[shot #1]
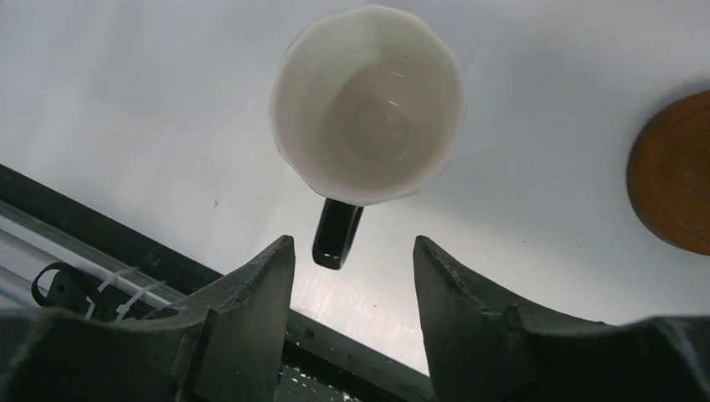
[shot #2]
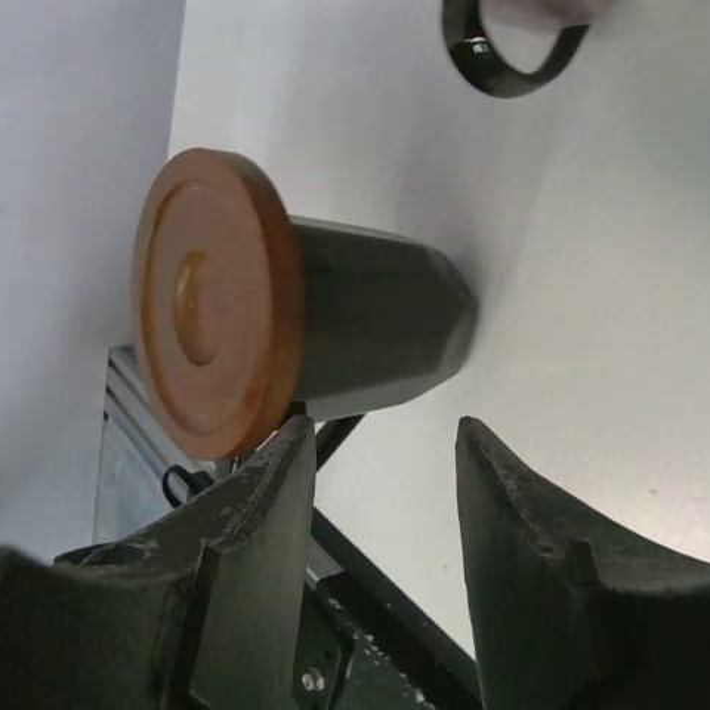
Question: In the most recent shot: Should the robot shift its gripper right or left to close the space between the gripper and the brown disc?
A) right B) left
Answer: B) left

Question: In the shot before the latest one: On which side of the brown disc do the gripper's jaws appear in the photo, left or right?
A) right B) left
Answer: B) left

